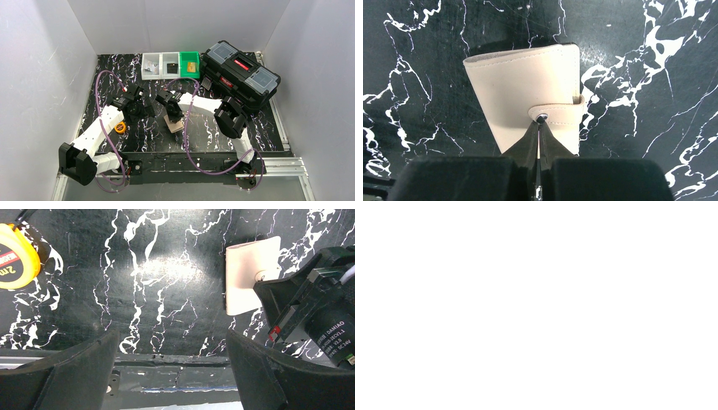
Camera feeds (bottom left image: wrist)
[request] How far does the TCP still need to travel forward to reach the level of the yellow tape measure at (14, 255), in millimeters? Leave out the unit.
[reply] 71
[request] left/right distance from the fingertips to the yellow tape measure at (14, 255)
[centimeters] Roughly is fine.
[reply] left: 15
